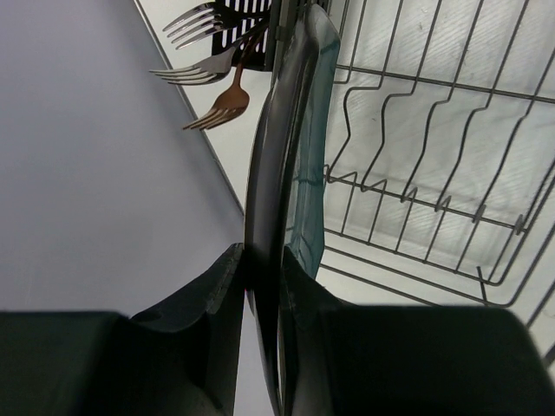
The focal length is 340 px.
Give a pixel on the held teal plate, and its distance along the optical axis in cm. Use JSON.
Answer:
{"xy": [290, 147], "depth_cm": 11.0}

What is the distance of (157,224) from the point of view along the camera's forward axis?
1.197ft

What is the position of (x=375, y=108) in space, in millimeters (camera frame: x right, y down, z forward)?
(101, -104, 336)

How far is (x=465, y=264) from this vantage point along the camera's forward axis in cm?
35.5

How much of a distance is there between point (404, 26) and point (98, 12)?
1.103 feet

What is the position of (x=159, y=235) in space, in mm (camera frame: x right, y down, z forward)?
(-123, 23, 362)

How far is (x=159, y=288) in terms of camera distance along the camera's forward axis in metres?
0.343

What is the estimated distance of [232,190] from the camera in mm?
452

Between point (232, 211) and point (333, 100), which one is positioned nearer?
point (333, 100)

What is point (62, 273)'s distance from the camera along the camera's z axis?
270 mm

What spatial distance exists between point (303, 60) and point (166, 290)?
0.298m

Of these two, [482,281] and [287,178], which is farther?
[482,281]

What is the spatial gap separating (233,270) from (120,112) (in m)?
0.329

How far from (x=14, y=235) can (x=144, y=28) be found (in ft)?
1.020

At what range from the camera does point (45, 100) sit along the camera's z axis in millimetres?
302

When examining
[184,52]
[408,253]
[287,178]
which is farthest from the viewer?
[184,52]

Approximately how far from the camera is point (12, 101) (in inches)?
10.94

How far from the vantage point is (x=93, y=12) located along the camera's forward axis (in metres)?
0.379
